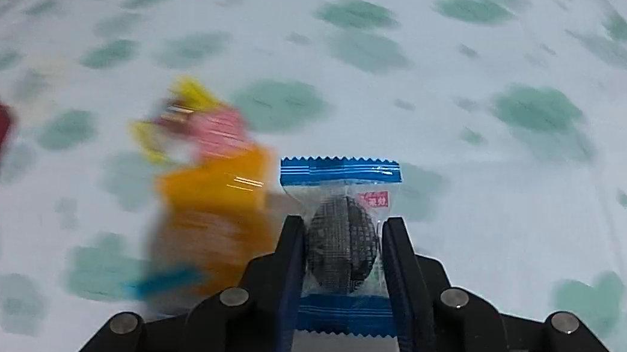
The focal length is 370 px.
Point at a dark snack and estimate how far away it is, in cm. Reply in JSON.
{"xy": [341, 235], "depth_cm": 10.8}
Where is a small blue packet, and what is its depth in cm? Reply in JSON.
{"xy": [344, 197], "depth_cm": 11.5}
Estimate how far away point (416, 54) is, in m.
0.29
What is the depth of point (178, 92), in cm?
27.4
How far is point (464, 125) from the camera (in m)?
0.24
